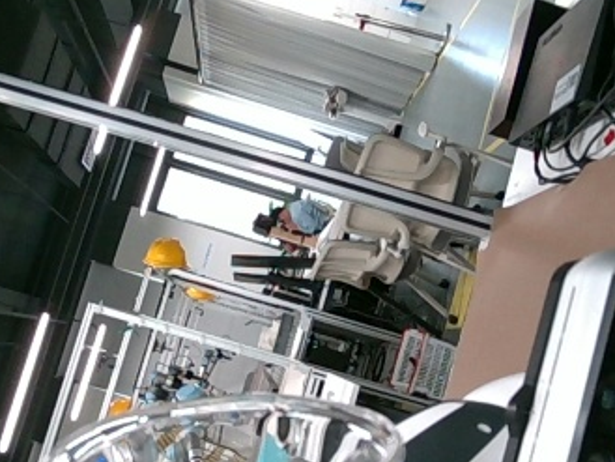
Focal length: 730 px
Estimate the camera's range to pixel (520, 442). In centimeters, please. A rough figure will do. 17 centimetres.
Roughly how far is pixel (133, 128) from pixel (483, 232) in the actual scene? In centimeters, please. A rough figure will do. 62 centimetres.
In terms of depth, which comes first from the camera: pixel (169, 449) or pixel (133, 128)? Pixel (169, 449).
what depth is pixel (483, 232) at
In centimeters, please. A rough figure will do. 126 centimetres.
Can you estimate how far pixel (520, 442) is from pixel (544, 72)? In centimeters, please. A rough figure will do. 103 centimetres.
